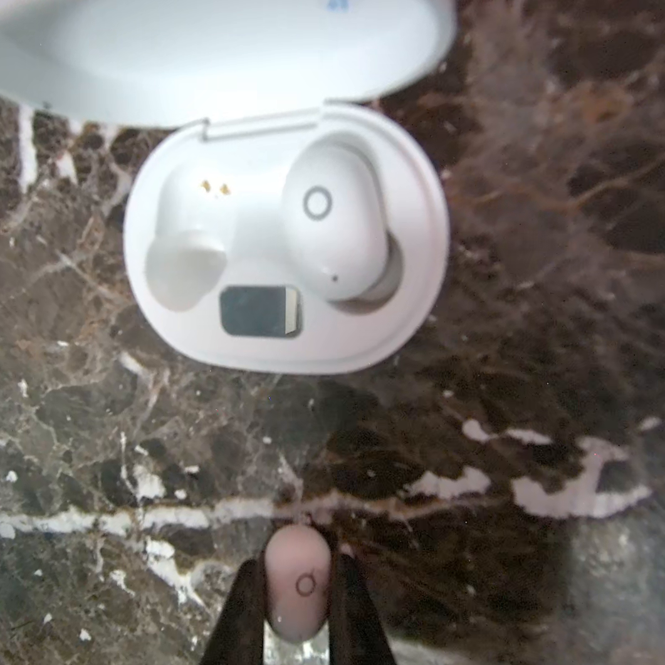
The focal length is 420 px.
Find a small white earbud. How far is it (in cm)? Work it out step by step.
Pixel: (332, 216)
Edge pixels: (284, 229), (383, 212)
Apparent size = √((383 − 284)² + (229 − 212)²) = 100 px
True size ≈ 1.4 cm
Depth = focal length × true size / apparent size = 420 × 1.4 / 100 = 5.9 cm
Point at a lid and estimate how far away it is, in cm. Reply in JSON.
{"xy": [144, 38], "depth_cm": 6.0}
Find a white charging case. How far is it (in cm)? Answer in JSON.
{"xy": [236, 46], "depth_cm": 6.2}
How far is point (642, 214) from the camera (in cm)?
6.7
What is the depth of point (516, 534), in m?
0.083
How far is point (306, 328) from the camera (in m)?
0.070
